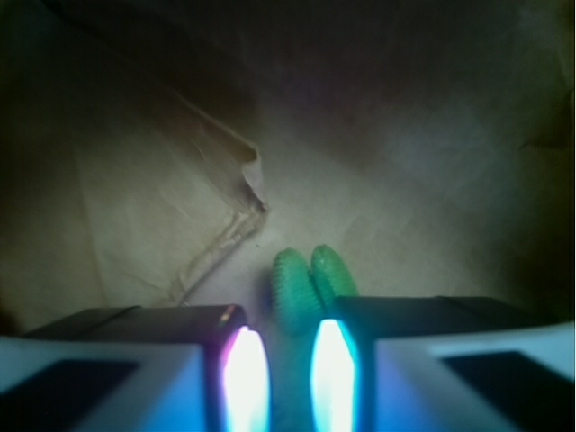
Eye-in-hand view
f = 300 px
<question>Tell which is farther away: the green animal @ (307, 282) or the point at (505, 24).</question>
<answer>the green animal @ (307, 282)</answer>
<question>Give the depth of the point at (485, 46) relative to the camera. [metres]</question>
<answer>0.067 metres</answer>
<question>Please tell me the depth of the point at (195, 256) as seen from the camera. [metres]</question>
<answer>0.092 metres</answer>
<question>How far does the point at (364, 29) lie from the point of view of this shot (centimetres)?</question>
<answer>7.7 centimetres</answer>
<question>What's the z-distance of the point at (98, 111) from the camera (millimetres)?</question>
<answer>90 millimetres</answer>
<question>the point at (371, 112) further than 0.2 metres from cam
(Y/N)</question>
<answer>N</answer>
